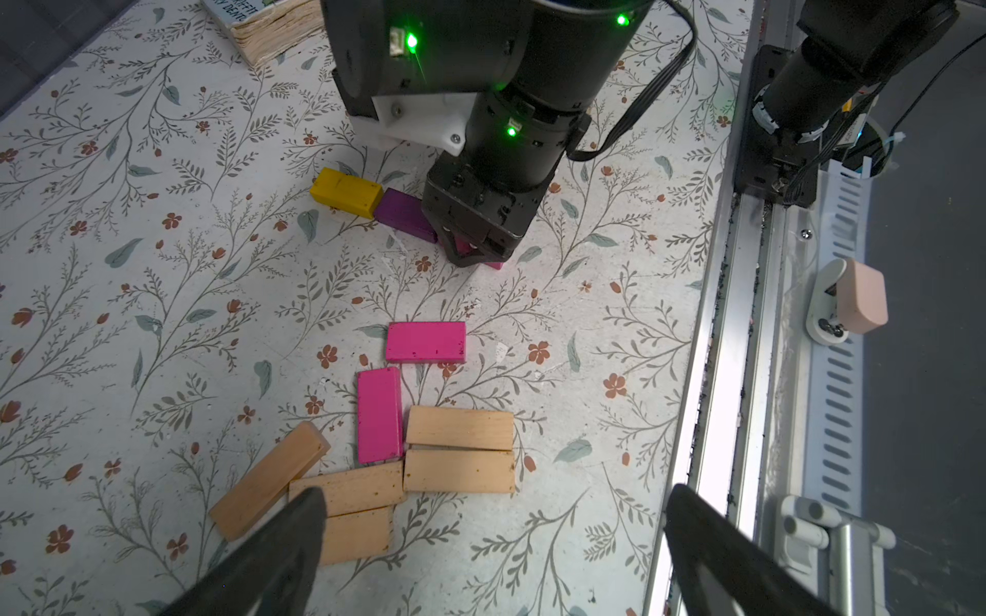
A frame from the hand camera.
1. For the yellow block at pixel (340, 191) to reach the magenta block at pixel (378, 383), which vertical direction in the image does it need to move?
down
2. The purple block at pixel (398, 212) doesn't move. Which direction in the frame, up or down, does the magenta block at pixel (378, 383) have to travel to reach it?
up
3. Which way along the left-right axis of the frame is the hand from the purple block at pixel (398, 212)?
right
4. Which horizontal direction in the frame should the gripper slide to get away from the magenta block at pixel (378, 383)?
right
